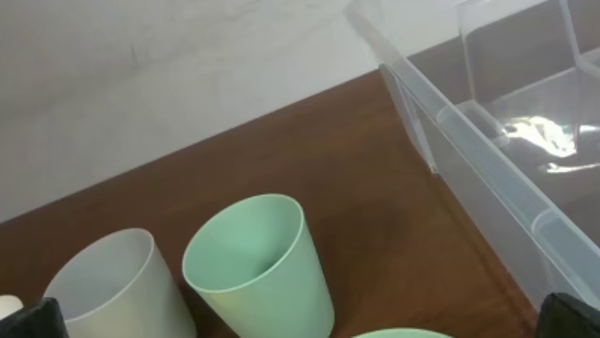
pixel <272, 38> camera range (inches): 23.2
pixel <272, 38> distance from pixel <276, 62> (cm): 3.1
